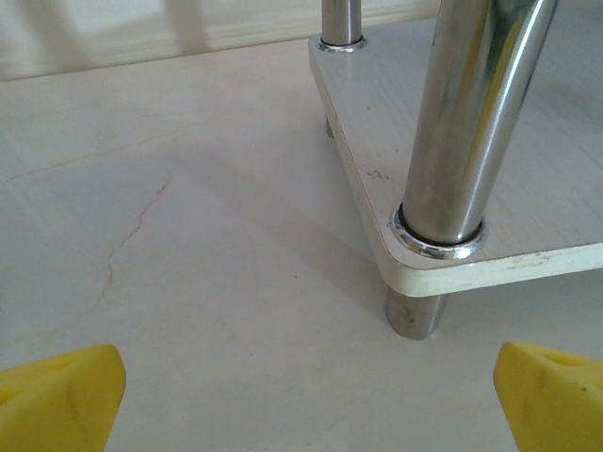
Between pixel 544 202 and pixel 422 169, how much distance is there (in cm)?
5.6

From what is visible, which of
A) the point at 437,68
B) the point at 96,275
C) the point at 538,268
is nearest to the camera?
the point at 437,68

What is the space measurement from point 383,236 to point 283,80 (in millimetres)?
268

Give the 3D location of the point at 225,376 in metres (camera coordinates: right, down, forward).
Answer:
(-0.033, 0.065, 0.160)

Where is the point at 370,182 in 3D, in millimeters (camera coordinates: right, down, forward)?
(26, -16, 141)

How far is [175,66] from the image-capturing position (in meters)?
0.388

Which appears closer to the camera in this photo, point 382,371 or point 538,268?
point 538,268

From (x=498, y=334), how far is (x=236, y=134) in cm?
22.3

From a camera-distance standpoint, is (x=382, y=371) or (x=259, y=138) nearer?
(x=382, y=371)

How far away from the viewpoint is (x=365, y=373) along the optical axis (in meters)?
0.156

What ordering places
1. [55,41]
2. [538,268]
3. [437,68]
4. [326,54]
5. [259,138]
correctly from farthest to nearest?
1. [55,41]
2. [259,138]
3. [326,54]
4. [538,268]
5. [437,68]

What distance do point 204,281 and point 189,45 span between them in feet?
1.072

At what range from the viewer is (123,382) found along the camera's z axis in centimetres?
9.5

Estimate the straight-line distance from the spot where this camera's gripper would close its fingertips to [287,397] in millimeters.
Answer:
69

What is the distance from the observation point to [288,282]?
19.1 cm

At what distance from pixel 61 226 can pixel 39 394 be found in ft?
0.653

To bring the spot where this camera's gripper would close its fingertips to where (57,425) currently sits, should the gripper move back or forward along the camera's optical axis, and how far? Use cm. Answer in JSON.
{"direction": "back", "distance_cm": 2.2}

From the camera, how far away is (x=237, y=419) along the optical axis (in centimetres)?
14.7

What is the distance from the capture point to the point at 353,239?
0.680 feet

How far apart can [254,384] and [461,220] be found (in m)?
0.107

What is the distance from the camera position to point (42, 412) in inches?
2.66

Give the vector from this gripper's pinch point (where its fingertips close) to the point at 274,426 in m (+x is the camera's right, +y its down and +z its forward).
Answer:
(-0.012, 0.044, 0.051)

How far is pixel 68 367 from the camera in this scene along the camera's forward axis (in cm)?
7.8

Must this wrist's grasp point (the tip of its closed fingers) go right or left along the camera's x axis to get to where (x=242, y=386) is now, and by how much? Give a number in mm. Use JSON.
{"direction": "left", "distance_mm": 27}

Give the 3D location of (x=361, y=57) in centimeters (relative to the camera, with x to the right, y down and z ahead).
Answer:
(3.5, -9.8, 21.7)

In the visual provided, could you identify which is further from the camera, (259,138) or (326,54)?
(259,138)

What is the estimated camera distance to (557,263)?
117 mm
